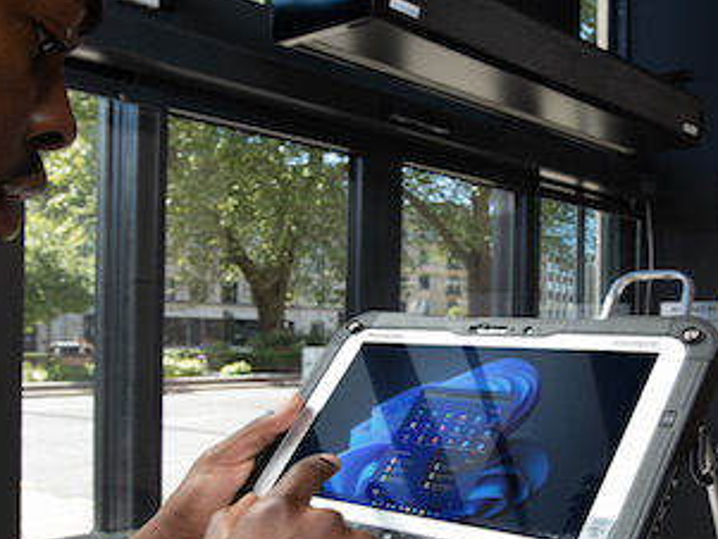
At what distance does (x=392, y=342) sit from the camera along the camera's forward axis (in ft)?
4.12

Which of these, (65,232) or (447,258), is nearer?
(65,232)

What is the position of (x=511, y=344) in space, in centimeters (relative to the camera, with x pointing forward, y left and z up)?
(120, -20, -10)

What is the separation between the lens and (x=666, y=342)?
3.50 ft

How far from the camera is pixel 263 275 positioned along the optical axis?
2.82m

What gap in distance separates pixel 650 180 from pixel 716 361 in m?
3.55

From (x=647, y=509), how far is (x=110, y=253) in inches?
72.0

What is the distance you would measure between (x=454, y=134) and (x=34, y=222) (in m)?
1.48

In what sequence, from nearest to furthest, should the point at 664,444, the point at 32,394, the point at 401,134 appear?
1. the point at 664,444
2. the point at 32,394
3. the point at 401,134

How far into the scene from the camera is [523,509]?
971mm

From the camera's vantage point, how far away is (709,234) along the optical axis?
172 inches

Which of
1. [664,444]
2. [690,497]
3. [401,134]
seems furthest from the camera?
[690,497]

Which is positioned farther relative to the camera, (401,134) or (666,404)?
(401,134)

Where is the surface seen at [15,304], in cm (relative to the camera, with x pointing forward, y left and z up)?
(211, 73, -8)

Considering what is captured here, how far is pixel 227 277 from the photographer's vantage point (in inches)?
107

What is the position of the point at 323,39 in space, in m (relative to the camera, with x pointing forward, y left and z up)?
(2.15, 0.07, 0.50)

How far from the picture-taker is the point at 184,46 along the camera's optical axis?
94.6 inches

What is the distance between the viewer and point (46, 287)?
7.49 feet

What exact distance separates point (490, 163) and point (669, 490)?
106 inches

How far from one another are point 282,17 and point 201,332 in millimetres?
895

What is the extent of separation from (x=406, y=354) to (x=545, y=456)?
270mm

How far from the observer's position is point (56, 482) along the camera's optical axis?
233 centimetres
